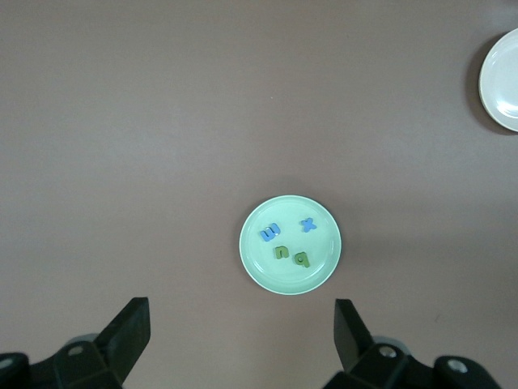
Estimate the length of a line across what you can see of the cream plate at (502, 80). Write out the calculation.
Physical size ≈ 15.1 cm
Edges: (498, 40), (498, 123)
Size in the image = 123 - 40 = 83 px
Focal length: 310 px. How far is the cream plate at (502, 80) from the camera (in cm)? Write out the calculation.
Distance from the camera = focal length · physical size / size in the image = 310 · 15.1 / 83 = 56.4 cm
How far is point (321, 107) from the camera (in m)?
0.617
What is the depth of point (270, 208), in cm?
63.1
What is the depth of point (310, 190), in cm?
63.3
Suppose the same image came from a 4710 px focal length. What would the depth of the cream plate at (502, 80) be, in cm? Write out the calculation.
Distance from the camera = focal length · physical size / size in the image = 4710 · 15.1 / 83 = 856.9 cm
